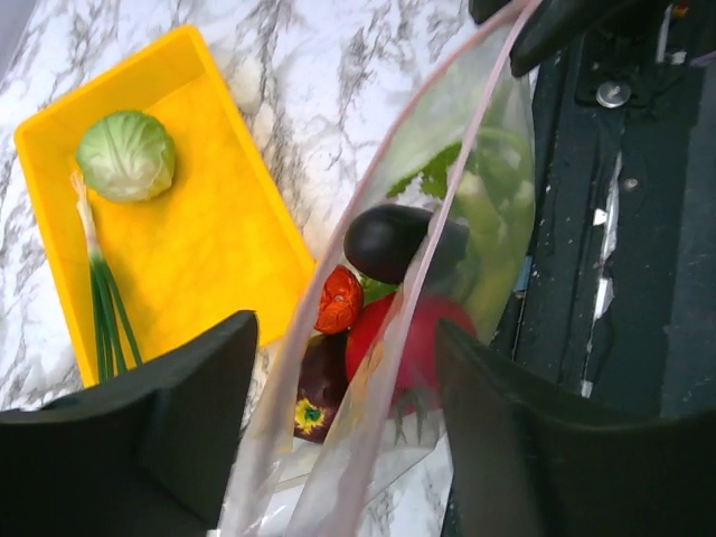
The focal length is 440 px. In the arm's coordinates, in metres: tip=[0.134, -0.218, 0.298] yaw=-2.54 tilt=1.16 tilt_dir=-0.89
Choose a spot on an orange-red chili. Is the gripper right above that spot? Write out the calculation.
Orange-red chili: pixel (341, 297)
Spot straight below the gripper: (412, 374)
Error right in the picture ≈ -0.023 m
Error up in the picture ≈ 0.032 m
Picture right, in the arm's axes = (cos(yaw), sin(yaw)) = (cos(-2.54), sin(-2.54)) = (-0.824, -0.566)
Picture up, in the arm's axes = (-sin(yaw), cos(yaw)) = (0.566, -0.824)
Move = error right × picture right + error up × picture up = -0.023 × (-0.824, -0.566) + 0.032 × (0.566, -0.824) = (0.037, -0.013) m
Goal = tip + move = (0.134, -0.218) + (0.037, -0.013) = (0.171, -0.231) m
Distance to move = √(0.037² + (-0.013)²) = 0.039 m
Lined up (within 0.02 m)? 0.039 ≥ 0.02, so no
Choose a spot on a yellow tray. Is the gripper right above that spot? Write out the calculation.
Yellow tray: pixel (203, 252)
Spot straight below the gripper: (412, 374)
Error right in the picture ≈ -0.226 m
Error up in the picture ≈ 0.135 m
Picture right, in the arm's axes = (cos(yaw), sin(yaw)) = (cos(-2.54), sin(-2.54)) = (-0.824, -0.566)
Picture up, in the arm's axes = (-sin(yaw), cos(yaw)) = (0.566, -0.824)
Move = error right × picture right + error up × picture up = -0.226 × (-0.824, -0.566) + 0.135 × (0.566, -0.824) = (0.263, 0.017) m
Goal = tip + move = (0.134, -0.218) + (0.263, 0.017) = (0.397, -0.201) m
Distance to move = √(0.263² + 0.017²) = 0.264 m
Lined up (within 0.02 m)? 0.264 ≥ 0.02, so no
